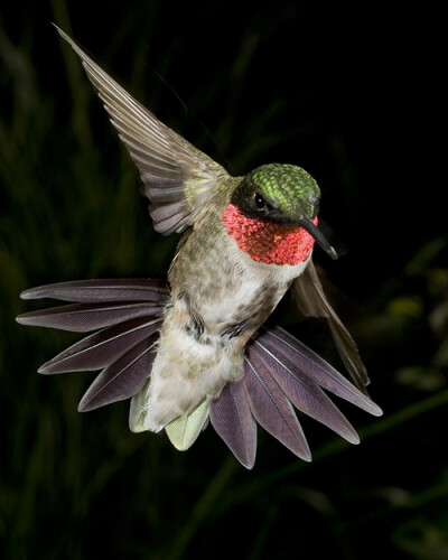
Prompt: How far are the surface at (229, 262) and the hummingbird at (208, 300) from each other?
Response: approx. 0.9 centimetres

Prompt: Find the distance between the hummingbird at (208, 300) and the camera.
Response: approx. 19.1 centimetres

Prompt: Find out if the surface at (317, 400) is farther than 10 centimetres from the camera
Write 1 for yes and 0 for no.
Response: 1

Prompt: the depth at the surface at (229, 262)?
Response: approx. 18.4 centimetres

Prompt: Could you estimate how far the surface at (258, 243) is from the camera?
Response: approx. 17.6 centimetres

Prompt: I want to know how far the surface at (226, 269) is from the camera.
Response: approx. 18.5 centimetres

